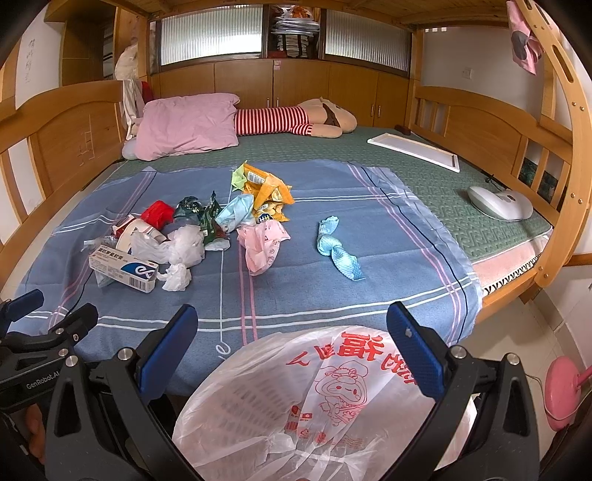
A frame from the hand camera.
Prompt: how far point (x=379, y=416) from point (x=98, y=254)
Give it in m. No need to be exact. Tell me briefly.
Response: The segment joining point (x=379, y=416) and point (x=98, y=254) has a length of 0.50 m.

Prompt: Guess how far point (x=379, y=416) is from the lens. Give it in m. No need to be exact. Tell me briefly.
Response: The depth of point (x=379, y=416) is 0.22 m.

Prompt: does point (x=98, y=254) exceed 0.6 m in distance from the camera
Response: no

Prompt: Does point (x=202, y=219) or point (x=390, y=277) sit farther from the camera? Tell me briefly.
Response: Of point (x=202, y=219) and point (x=390, y=277), the one farther from the camera is point (x=202, y=219).

